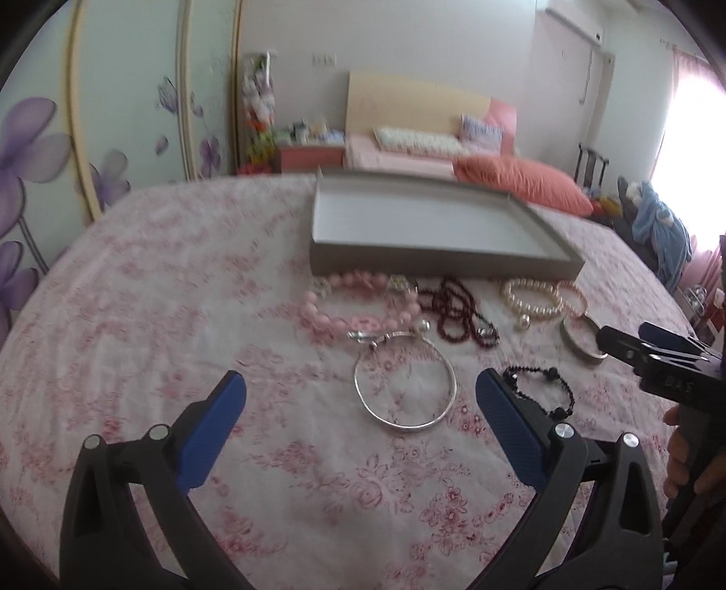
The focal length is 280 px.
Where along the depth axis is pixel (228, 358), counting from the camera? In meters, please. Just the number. 0.17
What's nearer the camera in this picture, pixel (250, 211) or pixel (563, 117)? pixel (250, 211)
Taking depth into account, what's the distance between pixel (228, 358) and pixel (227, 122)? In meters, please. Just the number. 2.16
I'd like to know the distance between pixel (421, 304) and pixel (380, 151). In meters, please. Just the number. 1.72
